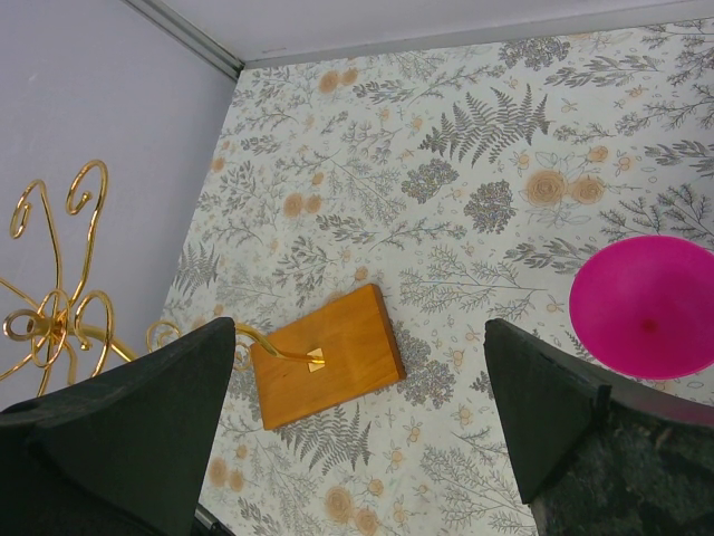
depth from camera for the spot at pixel (495, 477)
In meters, please. Use a full sentence.
Answer: The depth of the spot at pixel (495, 477) is 0.426 m.
depth from camera for the spot at pixel (48, 322)
In meters, please. Use a full sentence.
Answer: The depth of the spot at pixel (48, 322) is 0.307 m.
depth from camera for the spot at pixel (512, 417)
In meters, please. Use a full sentence.
Answer: The depth of the spot at pixel (512, 417) is 0.122 m.
depth from camera for the spot at pixel (196, 199)
In meters, please. Use a full sentence.
Answer: The depth of the spot at pixel (196, 199) is 0.854 m.
depth from camera for the spot at pixel (308, 309)
In meters, please. Use a full sentence.
Answer: The depth of the spot at pixel (308, 309) is 0.603 m.
